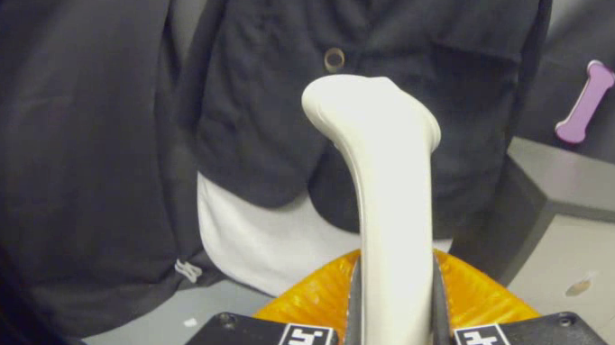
The range from the camera to the garment steamer @ <387, 240> is 11.4 centimetres.
The camera is separated from the round button @ <335, 59> by 27.0 centimetres.
The camera sees the white garment @ <267, 240> at a depth of 34.0 centimetres.
A straight line from the round button @ <335, 59> to the surface at <598, 267> would be 38.6 centimetres long.
The camera depth at the dark jacket @ <375, 23> is 24.7 centimetres.
The depth of the surface at <356, 304> is 9.7 centimetres.
The surface at <341, 35> sits 26.3 centimetres from the camera.
